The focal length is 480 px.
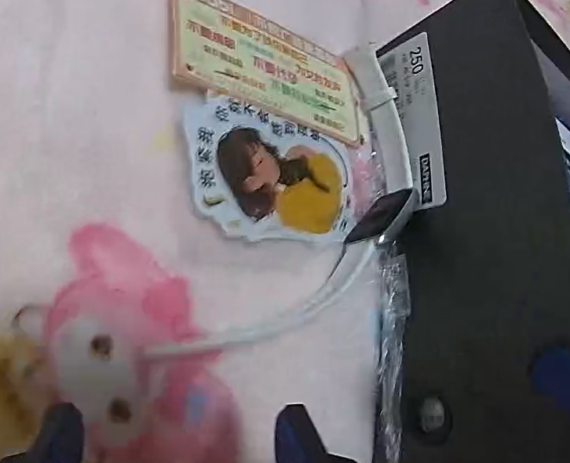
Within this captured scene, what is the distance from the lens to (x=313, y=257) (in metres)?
0.183

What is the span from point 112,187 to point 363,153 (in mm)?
117

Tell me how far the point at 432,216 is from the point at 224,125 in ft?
0.352

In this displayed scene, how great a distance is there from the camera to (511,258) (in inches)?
7.27

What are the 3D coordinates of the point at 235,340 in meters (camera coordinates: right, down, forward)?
(-0.016, 0.036, 0.154)

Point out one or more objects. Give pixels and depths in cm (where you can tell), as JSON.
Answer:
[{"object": "dark box", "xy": [484, 251], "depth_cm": 19.5}, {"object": "girl sticker", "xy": [273, 173], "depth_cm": 17.9}, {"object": "white cable", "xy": [279, 322]}, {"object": "orange card", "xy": [261, 60], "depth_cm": 19.0}]

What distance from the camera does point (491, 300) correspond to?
0.187 metres

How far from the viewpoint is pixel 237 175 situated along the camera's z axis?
0.556ft

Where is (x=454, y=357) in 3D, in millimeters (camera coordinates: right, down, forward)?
(75, 51, 193)

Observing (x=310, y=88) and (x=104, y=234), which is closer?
(x=104, y=234)

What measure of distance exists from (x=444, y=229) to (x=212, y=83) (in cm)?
11.9

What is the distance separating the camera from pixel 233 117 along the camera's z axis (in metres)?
0.174

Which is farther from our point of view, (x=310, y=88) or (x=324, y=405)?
(x=310, y=88)

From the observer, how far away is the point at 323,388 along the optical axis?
0.173 m

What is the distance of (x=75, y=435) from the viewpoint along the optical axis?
0.308ft

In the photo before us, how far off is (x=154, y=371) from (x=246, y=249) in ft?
0.173

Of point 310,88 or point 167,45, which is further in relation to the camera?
point 310,88

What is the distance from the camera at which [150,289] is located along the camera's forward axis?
0.140 metres
